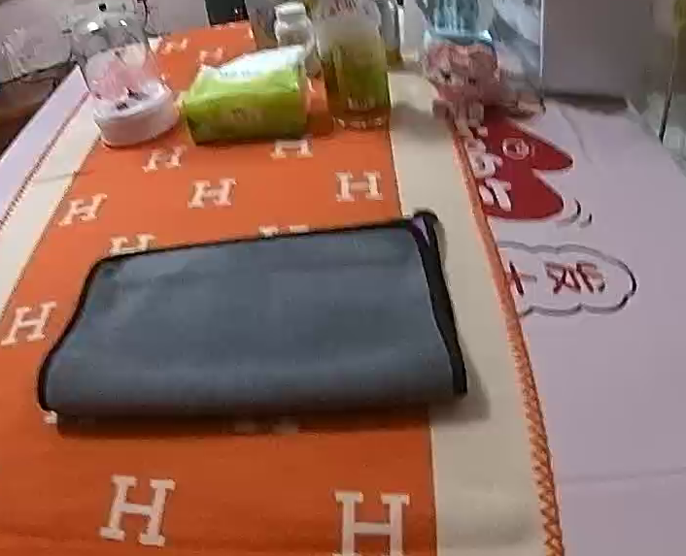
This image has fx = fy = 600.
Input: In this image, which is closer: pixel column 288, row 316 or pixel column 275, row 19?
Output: Pixel column 288, row 316
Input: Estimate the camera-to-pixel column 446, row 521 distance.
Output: 32.1 cm
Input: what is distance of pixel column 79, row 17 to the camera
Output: 216.0 cm
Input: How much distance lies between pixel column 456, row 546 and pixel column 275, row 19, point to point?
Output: 75.2 cm
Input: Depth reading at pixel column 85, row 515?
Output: 33.4 cm
